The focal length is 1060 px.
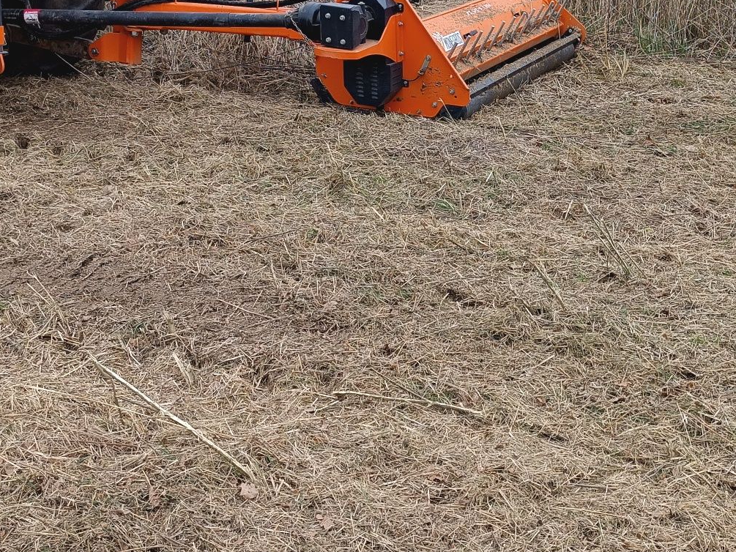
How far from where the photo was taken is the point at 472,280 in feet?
10.1

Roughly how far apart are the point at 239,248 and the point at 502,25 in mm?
2508

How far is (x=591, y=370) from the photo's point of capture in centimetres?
258

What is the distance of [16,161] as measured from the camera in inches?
172

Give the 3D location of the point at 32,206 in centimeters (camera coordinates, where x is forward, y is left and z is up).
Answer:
(376, 113, 24)

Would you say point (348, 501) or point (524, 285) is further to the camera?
point (524, 285)

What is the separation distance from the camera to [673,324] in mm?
2777

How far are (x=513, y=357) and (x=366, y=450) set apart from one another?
0.53m

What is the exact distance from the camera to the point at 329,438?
7.78 ft

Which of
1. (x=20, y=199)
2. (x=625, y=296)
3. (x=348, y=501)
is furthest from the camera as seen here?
(x=20, y=199)

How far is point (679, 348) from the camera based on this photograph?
8.69 feet

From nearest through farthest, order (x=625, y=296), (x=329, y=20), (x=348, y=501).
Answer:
(x=348, y=501), (x=625, y=296), (x=329, y=20)

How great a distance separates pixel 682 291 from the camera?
297cm

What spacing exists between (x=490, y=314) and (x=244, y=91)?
2.99 m

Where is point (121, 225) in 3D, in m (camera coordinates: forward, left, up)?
(3.52, 0.78, 0.17)

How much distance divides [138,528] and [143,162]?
7.86ft

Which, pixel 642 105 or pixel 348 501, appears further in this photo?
pixel 642 105

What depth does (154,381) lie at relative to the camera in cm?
264

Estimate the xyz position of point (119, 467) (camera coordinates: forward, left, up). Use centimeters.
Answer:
(229, 50, -39)

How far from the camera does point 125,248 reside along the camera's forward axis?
3.33 metres

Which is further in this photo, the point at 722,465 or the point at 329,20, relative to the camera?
the point at 329,20

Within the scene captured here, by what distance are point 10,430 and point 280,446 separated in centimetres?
60

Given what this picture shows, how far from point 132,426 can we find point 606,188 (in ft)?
6.87
